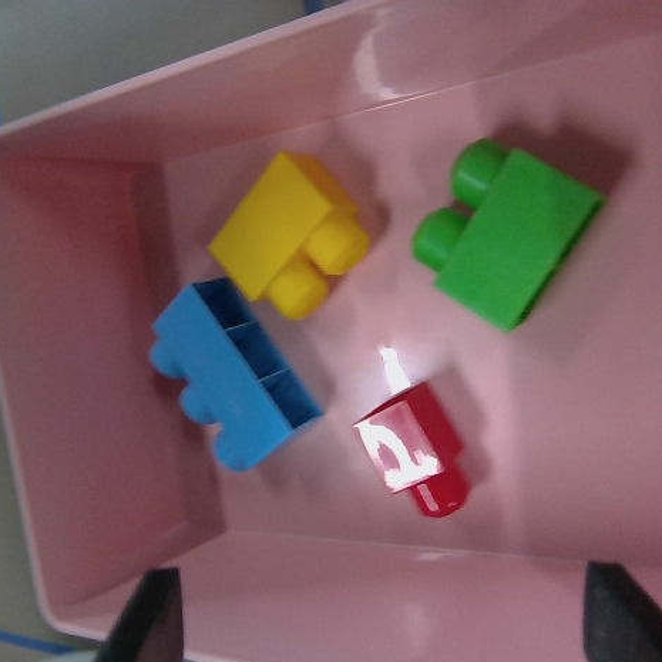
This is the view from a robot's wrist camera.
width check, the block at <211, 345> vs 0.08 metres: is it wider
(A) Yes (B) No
B
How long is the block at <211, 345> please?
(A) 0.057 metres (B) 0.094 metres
B
